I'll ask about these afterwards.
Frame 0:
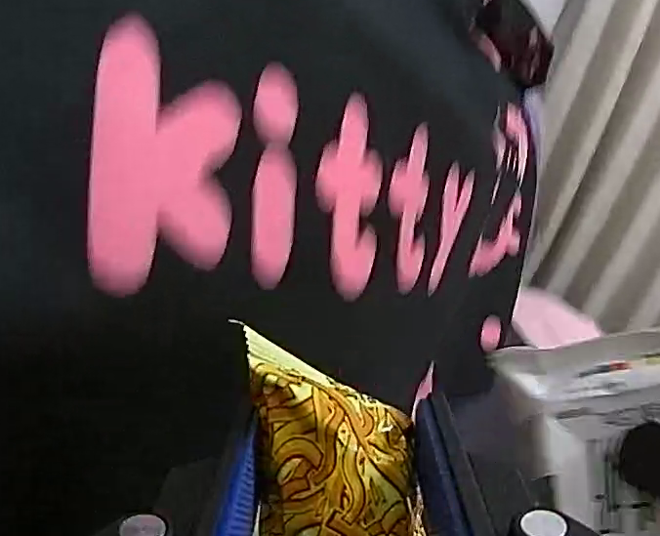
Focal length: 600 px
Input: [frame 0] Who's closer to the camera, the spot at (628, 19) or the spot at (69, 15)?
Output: the spot at (69, 15)
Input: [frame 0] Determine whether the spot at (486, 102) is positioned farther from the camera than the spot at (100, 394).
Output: yes
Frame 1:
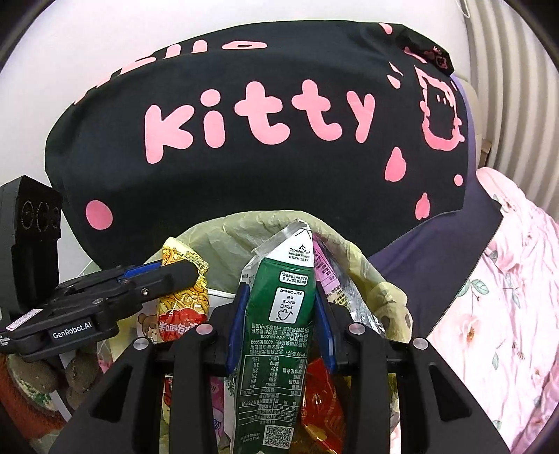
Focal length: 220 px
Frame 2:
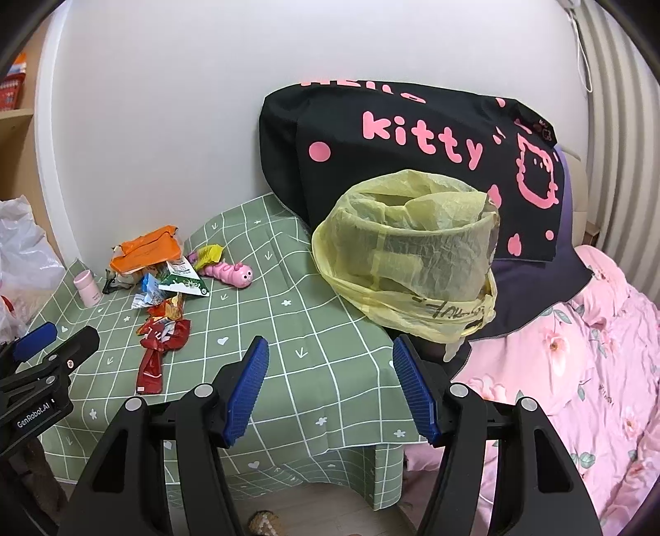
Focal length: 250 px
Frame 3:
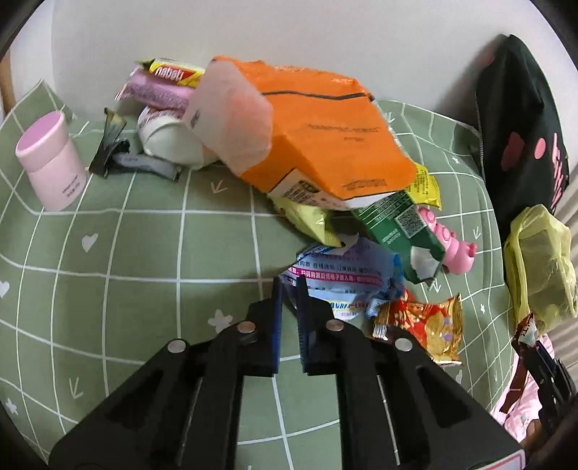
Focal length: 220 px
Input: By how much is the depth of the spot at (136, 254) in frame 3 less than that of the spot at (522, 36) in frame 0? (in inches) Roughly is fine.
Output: 24 inches
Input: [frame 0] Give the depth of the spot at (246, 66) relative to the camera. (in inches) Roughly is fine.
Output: 7 inches
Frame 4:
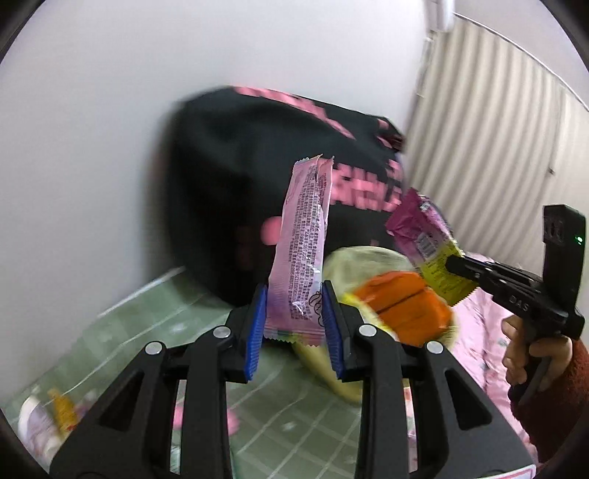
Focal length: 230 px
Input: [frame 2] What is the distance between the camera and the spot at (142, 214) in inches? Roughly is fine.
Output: 17 inches
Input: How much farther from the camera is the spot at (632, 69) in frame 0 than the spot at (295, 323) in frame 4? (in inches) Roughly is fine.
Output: 58 inches
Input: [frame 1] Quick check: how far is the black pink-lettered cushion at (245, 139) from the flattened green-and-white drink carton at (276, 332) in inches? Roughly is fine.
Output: 7 inches
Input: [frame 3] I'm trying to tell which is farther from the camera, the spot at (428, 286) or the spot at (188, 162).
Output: the spot at (428, 286)
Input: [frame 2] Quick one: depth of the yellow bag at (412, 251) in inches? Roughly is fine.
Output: 10 inches
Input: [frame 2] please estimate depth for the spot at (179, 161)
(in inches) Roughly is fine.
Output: 16 inches
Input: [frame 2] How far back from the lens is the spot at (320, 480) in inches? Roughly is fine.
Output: 16 inches
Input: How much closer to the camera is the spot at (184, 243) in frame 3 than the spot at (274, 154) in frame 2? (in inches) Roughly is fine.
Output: 12 inches
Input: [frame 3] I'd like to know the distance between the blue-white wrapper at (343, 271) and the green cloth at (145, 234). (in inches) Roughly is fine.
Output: 5 inches
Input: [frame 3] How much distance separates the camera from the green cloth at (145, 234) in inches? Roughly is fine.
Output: 5 inches
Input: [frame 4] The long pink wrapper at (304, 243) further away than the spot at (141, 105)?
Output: no
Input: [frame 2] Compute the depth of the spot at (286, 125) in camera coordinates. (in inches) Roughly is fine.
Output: 15 inches
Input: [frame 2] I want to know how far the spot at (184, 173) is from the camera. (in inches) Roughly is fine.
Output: 17 inches
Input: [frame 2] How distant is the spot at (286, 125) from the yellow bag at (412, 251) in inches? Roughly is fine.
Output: 13 inches
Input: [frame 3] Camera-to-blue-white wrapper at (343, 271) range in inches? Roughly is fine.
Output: 5 inches
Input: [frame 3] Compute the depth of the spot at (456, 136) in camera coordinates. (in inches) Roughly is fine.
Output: 9 inches
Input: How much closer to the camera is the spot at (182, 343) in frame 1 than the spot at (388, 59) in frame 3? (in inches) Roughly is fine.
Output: 4 inches
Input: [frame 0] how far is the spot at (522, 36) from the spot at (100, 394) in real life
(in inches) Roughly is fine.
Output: 29 inches
